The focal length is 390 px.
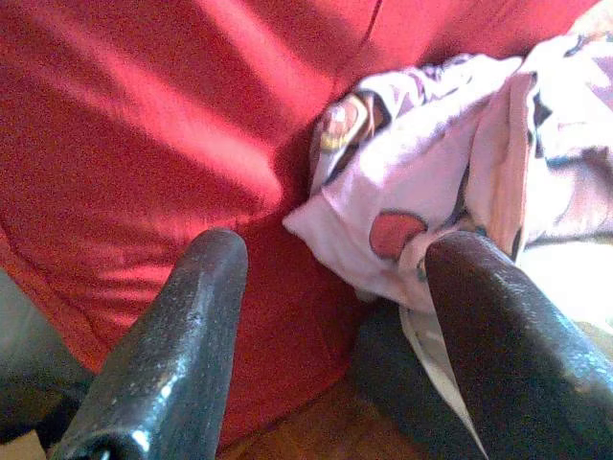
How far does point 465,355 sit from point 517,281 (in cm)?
2.2

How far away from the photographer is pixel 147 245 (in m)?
0.308

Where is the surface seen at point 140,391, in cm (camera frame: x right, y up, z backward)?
(-2.3, -2.3, -5.4)

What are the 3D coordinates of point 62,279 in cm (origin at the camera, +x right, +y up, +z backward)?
(-19.2, -4.1, -30.3)

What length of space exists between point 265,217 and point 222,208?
5.8cm

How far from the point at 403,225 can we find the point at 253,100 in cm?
18.6

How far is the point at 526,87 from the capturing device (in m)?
0.301

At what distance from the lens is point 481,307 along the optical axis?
0.076 meters

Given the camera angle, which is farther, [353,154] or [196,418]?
[353,154]

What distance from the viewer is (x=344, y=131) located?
0.341 meters

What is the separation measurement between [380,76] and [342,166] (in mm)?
96

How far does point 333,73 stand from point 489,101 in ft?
0.483

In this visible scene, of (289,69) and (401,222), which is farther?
(401,222)

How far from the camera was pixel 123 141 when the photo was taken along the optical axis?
0.213 m

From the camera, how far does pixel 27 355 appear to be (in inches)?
18.40

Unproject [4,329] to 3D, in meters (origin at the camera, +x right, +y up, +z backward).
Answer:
(-0.344, -0.116, -0.437)

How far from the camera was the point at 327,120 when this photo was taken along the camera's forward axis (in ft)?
1.101

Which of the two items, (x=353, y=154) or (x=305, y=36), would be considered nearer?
(x=305, y=36)

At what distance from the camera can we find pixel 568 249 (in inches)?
14.05

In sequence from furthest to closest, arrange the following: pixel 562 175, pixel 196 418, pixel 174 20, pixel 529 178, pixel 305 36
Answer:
1. pixel 562 175
2. pixel 529 178
3. pixel 305 36
4. pixel 174 20
5. pixel 196 418

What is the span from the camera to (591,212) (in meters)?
0.353

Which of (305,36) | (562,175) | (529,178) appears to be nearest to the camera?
(305,36)

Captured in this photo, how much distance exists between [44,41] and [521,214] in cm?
31.2
